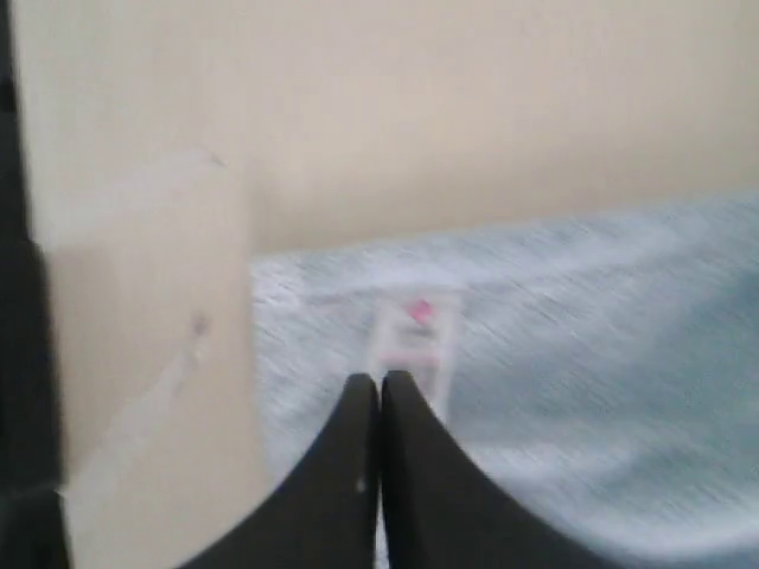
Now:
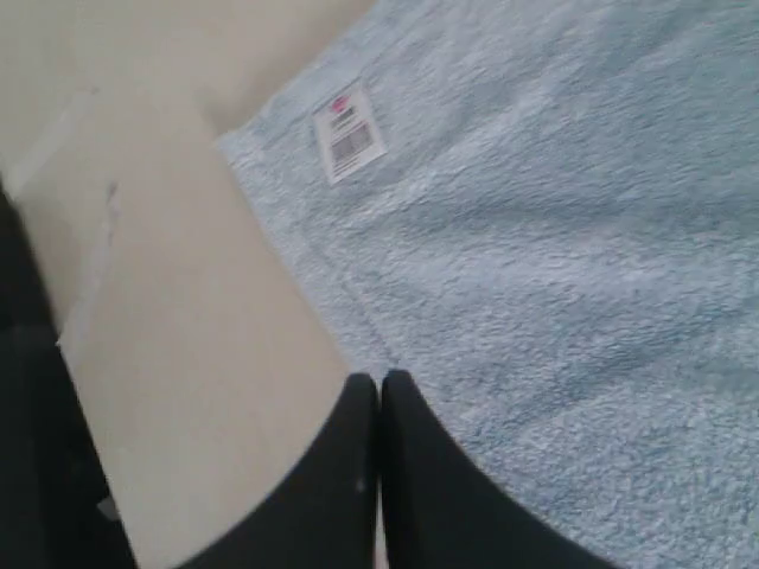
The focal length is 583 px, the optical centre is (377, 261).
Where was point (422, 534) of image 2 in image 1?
on the gripper
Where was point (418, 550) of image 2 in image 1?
on the gripper
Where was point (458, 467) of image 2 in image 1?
on the gripper
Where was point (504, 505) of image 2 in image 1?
on the gripper
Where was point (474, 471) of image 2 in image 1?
on the gripper
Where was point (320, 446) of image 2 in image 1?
on the gripper
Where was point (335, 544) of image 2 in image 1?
on the gripper
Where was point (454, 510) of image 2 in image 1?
on the gripper
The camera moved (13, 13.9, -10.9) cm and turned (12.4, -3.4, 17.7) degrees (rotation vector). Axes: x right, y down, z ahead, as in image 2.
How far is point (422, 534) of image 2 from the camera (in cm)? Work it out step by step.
Match in image 1: it moves with the camera, so can't triangulate
Depth ≈ 6.5 cm
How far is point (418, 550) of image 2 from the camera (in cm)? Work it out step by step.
Match in image 1: it moves with the camera, so can't triangulate
Depth ≈ 6.2 cm
